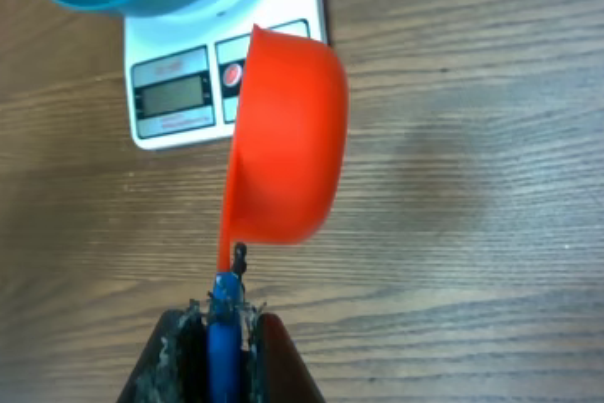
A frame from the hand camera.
Comparing how far the orange scoop near [286, 158] and the white plastic scale near [185, 46] are from the camera, the farther is the white plastic scale.
The actual length of the orange scoop near [286, 158] is close to 56 mm.
